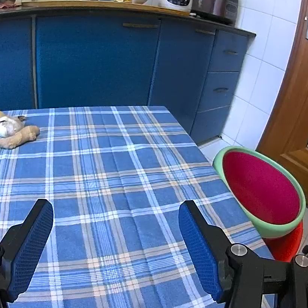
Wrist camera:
So how far away from us is the table near (123,186) in this picture? Tell me briefly.
The depth is 0.365 m.
Less than 0.8 m from the camera: is that where pixel (151,192) is?
yes
Camera-wise, pixel (271,116) or pixel (121,266), which is closer? Tell me briefly.
It looks like pixel (121,266) is nearer.
